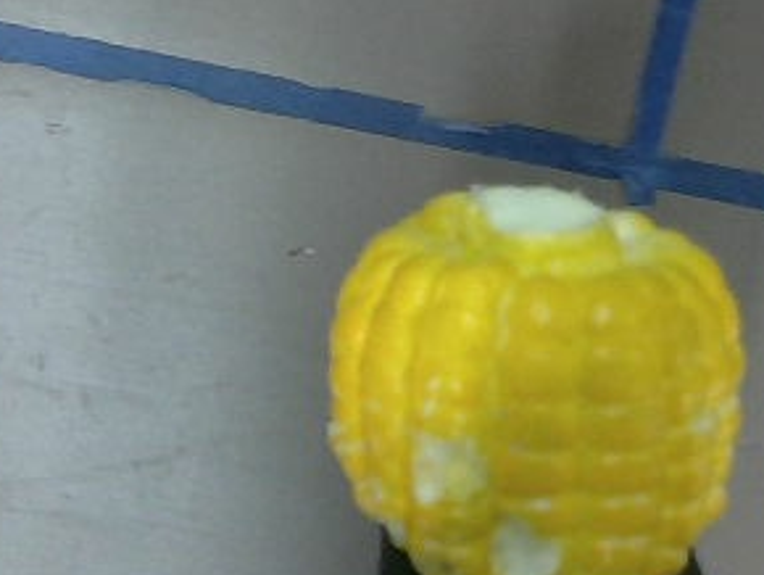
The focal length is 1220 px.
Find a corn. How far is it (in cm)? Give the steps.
Pixel: (538, 344)
Edge pixels: (347, 476), (724, 485)
Span in the image = √((724 − 347)² + (485 − 476)²) = 377 px
Actual span ≈ 4.1 cm
Depth = focal length × actual span ÷ span in the image = 1220 × 4.1 ÷ 377 = 13.3 cm
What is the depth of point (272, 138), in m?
0.334
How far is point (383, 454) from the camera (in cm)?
13.2
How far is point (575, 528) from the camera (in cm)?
12.7
